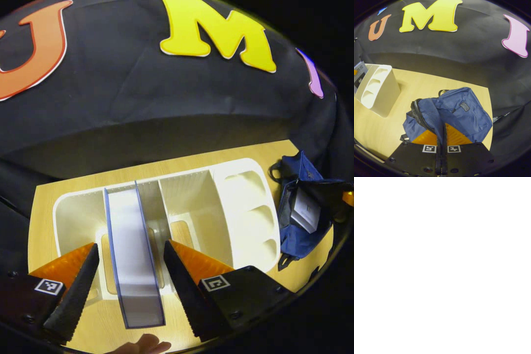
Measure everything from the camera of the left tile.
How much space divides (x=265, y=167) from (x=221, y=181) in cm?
40.2

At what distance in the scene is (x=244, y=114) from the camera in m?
0.42

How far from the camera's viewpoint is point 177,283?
0.340 feet

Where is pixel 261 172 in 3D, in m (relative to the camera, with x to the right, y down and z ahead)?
(0.149, -0.008, 0.243)

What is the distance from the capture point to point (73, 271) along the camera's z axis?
73 millimetres

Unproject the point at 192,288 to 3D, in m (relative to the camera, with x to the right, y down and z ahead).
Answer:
(0.017, 0.081, 0.077)

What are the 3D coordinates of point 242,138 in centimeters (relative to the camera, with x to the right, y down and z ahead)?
(24.8, -15.2, 52.1)

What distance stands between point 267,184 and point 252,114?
0.30m

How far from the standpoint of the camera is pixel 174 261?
0.12m

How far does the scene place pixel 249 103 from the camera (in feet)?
1.25

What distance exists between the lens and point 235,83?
12.99 inches

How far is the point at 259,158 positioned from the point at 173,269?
1.810 feet

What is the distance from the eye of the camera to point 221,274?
0.264 feet

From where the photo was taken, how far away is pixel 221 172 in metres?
0.24

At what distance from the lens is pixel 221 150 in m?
0.54
